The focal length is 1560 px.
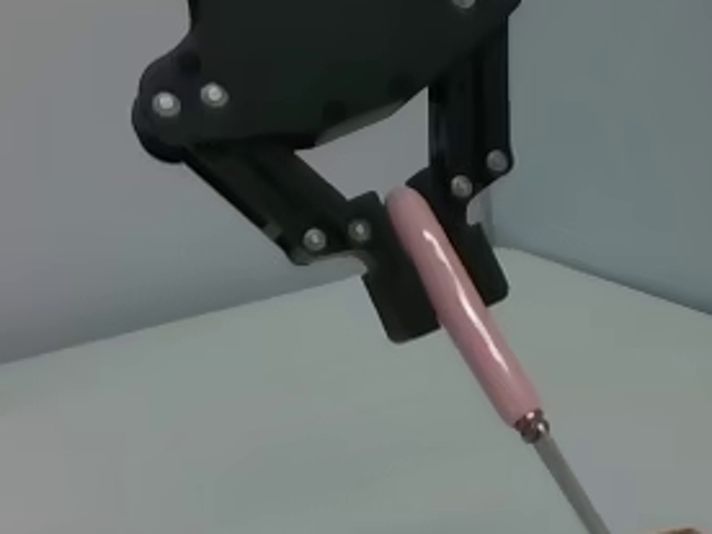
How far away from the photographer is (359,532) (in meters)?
0.612

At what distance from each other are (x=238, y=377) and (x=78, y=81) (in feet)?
0.661

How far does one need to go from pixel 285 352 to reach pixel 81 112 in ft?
0.601

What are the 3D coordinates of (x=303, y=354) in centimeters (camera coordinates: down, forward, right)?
(4.7, 83.9, -2.8)

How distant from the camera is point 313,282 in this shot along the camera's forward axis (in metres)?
0.974

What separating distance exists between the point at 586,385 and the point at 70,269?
32.8 cm

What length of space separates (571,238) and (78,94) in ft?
0.973

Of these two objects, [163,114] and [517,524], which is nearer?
[163,114]

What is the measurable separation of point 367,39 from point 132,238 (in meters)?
0.591

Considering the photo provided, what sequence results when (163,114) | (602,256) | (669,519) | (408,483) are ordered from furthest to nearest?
(602,256)
(408,483)
(669,519)
(163,114)

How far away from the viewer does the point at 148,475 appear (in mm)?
699

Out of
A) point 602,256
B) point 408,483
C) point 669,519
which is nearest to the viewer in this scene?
point 669,519

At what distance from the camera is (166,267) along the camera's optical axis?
936 millimetres

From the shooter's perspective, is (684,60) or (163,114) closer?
(163,114)

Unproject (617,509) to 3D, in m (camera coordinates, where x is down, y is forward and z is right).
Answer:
(0.095, 0.604, 0.102)

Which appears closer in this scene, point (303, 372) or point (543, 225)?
point (303, 372)

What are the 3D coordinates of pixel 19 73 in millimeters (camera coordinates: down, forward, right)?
(-106, 879, -185)

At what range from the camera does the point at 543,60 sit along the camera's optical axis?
2.971 ft

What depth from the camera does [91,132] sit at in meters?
0.902

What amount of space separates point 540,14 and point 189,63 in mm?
577

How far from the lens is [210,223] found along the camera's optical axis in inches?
37.02

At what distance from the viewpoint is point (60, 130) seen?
0.894 m

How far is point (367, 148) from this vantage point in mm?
972
